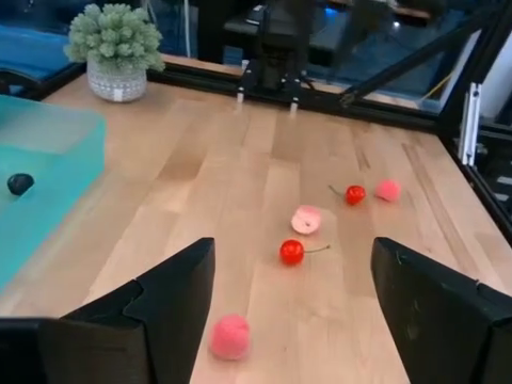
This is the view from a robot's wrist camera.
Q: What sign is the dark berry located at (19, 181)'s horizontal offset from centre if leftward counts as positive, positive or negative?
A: positive
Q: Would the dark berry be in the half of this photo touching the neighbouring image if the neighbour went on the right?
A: no
